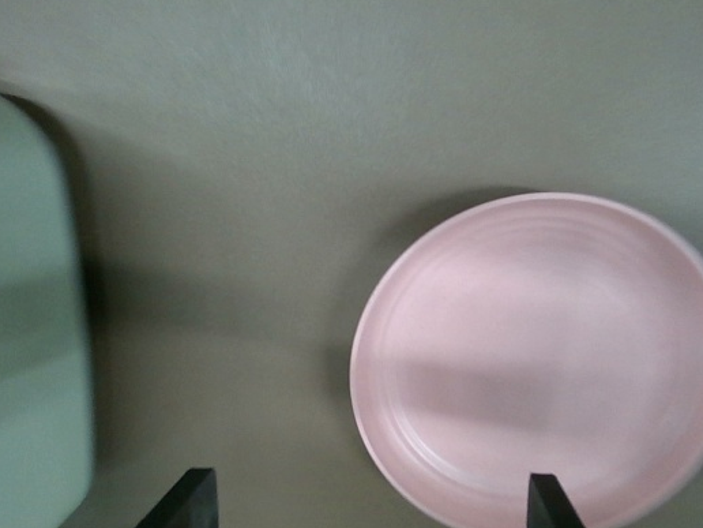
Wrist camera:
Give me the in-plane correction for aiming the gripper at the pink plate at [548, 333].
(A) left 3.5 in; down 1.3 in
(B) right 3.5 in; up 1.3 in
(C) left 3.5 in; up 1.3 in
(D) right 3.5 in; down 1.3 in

B

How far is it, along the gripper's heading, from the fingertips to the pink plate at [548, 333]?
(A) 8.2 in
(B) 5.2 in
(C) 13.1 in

B

